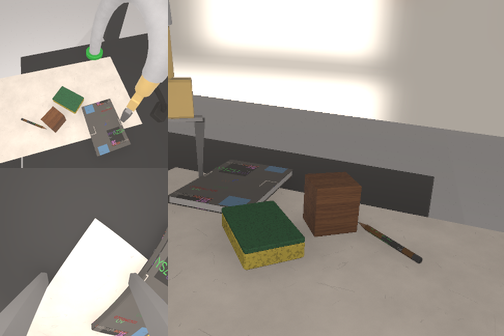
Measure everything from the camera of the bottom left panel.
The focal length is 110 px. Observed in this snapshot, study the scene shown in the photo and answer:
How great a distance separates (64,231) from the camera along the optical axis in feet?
0.38

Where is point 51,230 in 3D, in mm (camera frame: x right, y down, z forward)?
(-35, -23, 115)

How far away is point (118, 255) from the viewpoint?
120 mm

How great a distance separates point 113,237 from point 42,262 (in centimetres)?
8.7

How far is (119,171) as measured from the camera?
0.10m

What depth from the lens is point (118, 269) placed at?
0.12 m

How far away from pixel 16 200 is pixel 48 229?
0.181 ft

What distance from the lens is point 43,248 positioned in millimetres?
120

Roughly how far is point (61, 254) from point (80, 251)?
0.072 ft

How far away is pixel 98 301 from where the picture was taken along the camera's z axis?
0.14m

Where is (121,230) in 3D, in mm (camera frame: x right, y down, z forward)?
(40, -23, 113)

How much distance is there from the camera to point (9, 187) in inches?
3.91

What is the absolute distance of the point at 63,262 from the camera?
4.91 inches

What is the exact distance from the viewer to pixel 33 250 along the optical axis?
0.12 meters

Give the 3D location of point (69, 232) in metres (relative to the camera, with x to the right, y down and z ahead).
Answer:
(-0.016, -0.021, 0.115)

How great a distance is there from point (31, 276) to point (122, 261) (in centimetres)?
11.3
